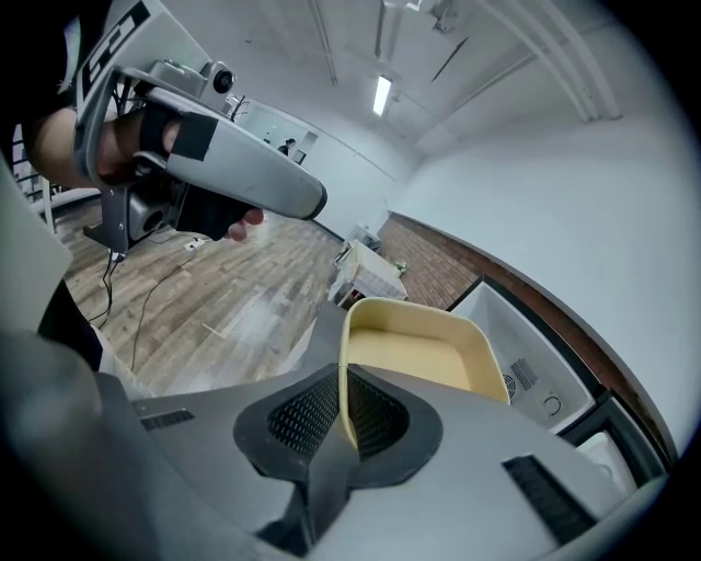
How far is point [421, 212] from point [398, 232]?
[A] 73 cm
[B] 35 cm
A
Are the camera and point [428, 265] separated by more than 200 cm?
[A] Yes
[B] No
B
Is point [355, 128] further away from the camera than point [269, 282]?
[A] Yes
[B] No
A
